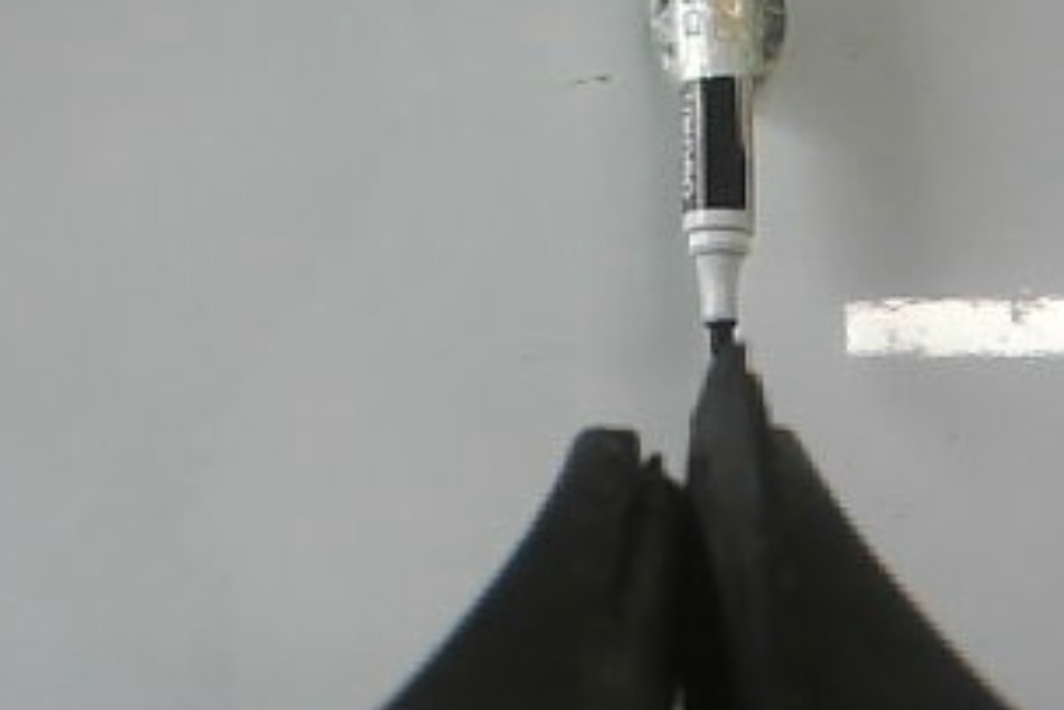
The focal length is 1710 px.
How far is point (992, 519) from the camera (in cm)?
36.2
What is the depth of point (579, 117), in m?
0.379
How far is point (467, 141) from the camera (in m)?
0.378
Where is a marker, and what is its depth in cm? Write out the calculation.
Location: (715, 1)
Opposite edges: (656, 41), (778, 41)
Size in pixels = 778 - 656 = 122 px
Actual size ~ 2.7 cm
Depth = focal length * actual size / size in pixels = 1710 * 2.7 / 122 = 37.8 cm
